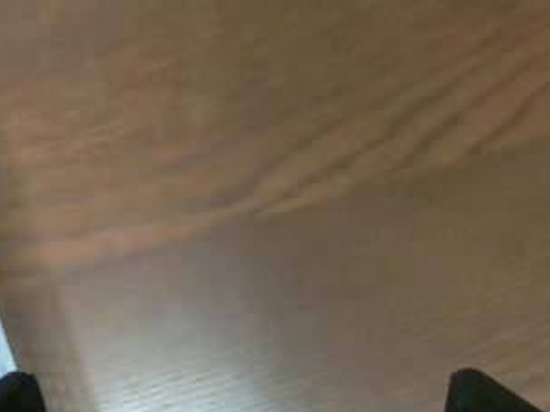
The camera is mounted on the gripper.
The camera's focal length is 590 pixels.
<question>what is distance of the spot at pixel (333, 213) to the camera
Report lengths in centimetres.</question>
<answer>39 cm</answer>
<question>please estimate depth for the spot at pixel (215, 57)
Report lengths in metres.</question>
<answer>0.39 m</answer>
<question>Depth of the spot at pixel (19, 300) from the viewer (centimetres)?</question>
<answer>38 cm</answer>
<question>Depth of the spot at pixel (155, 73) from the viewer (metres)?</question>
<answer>0.39 m</answer>
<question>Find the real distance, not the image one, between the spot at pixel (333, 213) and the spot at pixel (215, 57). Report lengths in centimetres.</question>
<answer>13 cm</answer>
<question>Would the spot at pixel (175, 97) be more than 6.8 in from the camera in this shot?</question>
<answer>yep</answer>
